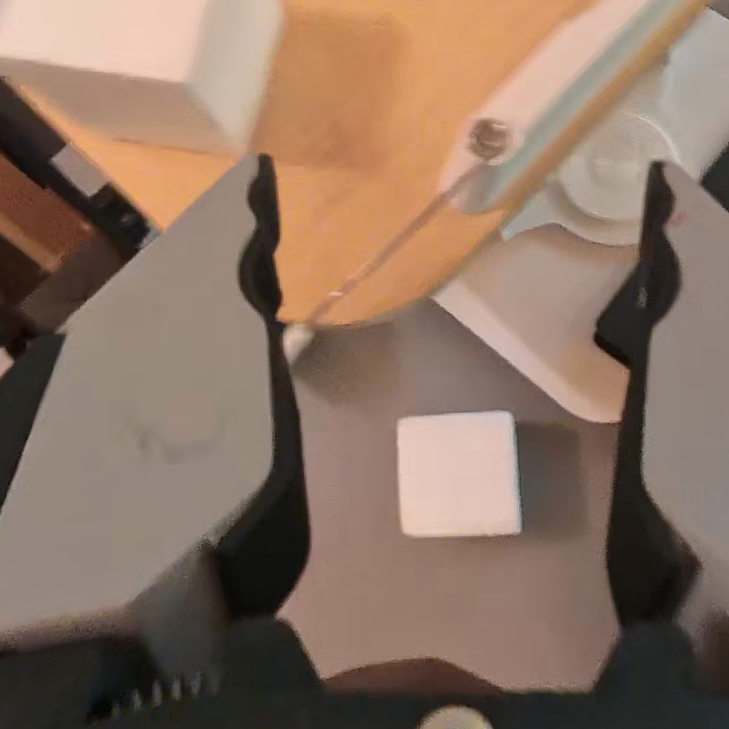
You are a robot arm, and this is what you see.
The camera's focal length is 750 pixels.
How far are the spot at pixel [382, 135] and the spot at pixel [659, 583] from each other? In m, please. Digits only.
0.168
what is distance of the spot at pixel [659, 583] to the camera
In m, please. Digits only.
0.073
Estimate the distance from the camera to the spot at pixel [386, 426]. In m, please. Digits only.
0.382
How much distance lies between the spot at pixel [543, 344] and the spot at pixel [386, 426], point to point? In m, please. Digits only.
0.087
